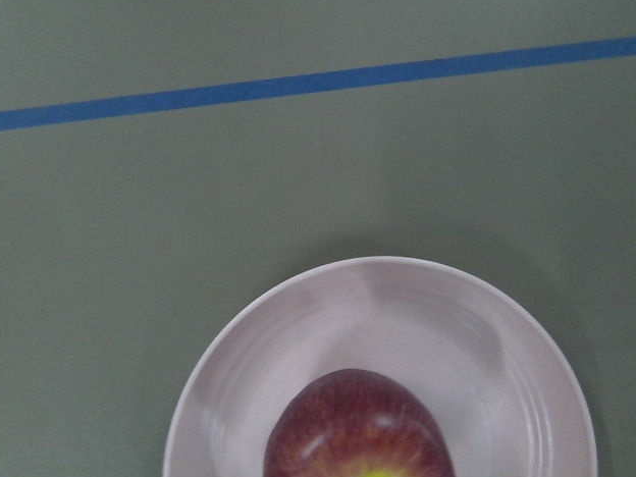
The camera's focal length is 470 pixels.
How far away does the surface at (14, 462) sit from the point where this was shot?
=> Maybe 239 millimeters.
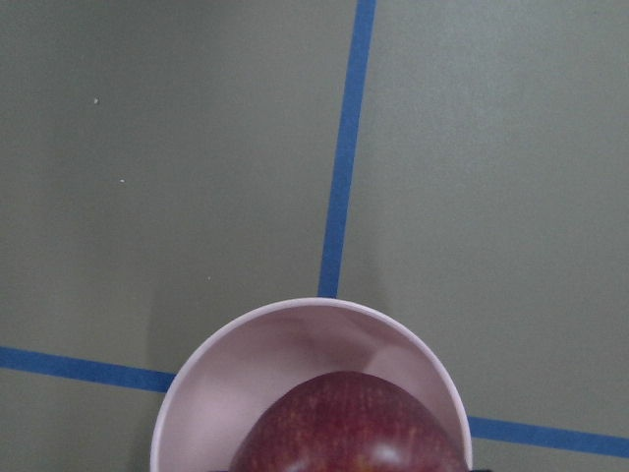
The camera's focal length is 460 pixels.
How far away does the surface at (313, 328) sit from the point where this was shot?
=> Maybe 205 millimeters.
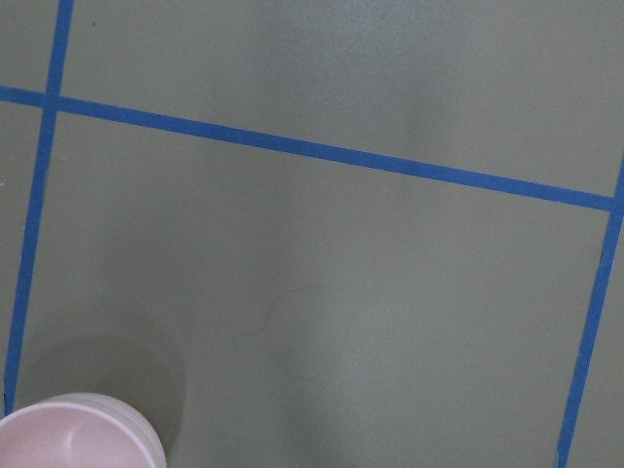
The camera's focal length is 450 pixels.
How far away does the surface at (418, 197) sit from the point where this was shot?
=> Maybe 324 millimeters.
